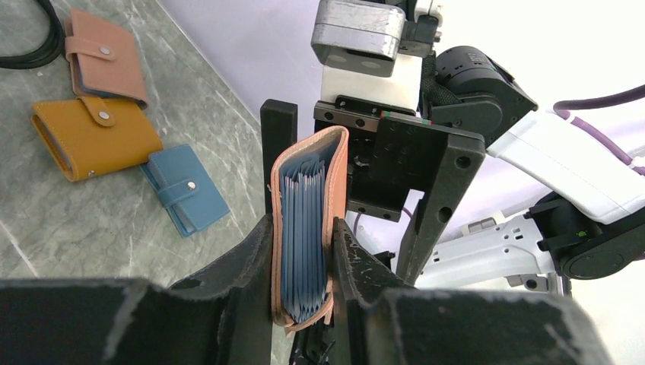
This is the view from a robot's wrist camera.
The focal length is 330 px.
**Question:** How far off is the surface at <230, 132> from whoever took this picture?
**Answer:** I'd say 0.542 metres.

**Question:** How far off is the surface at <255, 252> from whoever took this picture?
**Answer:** I'd say 0.098 metres.

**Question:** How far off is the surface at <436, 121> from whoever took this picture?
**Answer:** I'd say 0.249 metres.

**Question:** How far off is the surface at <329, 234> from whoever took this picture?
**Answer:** I'd say 0.130 metres.

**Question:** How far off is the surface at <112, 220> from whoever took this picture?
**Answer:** I'd say 0.326 metres.

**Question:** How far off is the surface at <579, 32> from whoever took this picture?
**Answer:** I'd say 0.513 metres.

